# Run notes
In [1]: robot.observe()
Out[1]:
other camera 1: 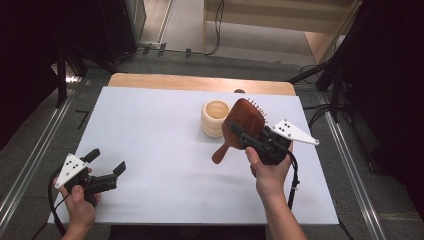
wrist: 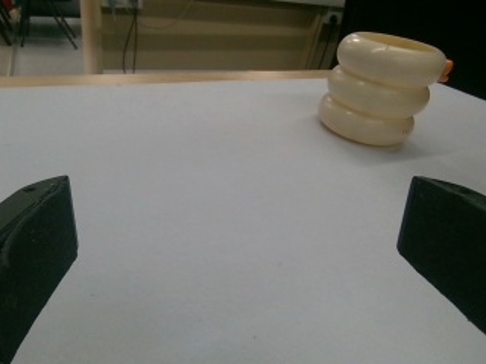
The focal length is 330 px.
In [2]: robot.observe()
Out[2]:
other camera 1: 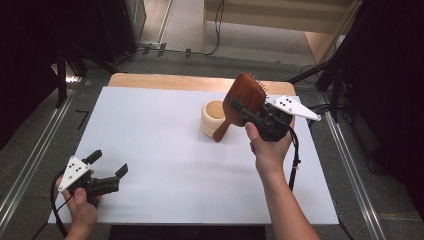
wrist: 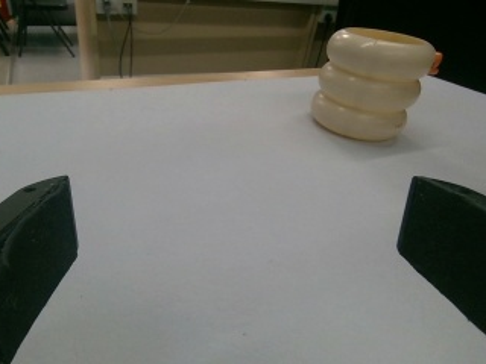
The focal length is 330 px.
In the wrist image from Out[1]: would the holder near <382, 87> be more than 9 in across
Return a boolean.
False
